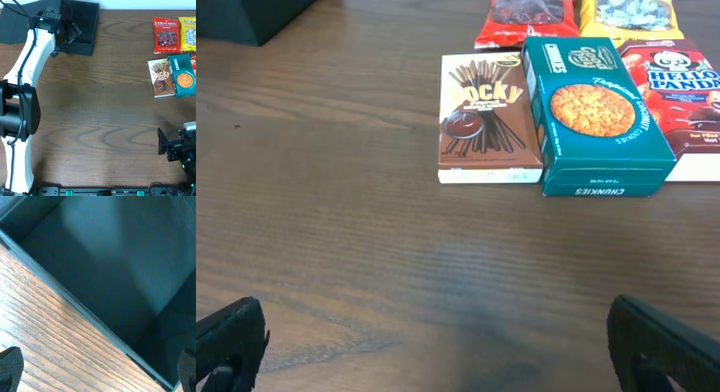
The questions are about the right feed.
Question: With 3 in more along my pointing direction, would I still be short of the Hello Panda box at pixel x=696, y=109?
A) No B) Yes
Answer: B

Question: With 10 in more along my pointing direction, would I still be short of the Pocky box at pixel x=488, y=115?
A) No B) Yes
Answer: A

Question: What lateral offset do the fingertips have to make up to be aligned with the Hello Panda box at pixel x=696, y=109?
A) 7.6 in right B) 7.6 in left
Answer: A

